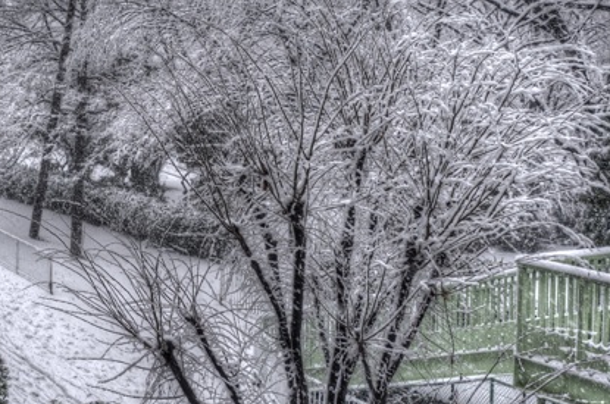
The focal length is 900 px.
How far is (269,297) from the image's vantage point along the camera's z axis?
23.6ft

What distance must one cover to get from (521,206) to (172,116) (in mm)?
3267

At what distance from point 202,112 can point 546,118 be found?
2.97 meters

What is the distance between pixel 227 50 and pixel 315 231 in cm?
305

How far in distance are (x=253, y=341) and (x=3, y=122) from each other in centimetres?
1418

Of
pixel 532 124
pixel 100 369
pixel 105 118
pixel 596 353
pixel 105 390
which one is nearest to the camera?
pixel 532 124

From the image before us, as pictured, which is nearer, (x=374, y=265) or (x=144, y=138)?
(x=374, y=265)

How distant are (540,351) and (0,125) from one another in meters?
13.1

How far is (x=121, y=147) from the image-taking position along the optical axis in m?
20.8

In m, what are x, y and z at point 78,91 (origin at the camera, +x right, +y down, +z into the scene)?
(-5.95, -2.89, 23.06)

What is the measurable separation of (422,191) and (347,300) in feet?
3.28

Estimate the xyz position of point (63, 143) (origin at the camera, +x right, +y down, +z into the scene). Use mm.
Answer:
(-6732, -1635, 24567)

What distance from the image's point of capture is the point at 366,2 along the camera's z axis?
48.7 feet

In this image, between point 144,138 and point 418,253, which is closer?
point 418,253

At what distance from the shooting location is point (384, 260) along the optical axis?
7309 millimetres

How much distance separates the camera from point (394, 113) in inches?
293

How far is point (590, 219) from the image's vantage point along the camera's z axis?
708 inches

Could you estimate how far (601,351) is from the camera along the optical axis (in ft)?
34.0

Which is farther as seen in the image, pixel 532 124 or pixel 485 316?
pixel 485 316

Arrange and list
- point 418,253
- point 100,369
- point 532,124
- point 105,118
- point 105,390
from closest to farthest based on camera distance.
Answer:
point 418,253, point 532,124, point 105,390, point 100,369, point 105,118

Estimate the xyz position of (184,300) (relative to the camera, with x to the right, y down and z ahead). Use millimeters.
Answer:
(-974, 779, 7248)

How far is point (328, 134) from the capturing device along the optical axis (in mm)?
7739

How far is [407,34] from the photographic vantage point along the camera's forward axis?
30.0 feet
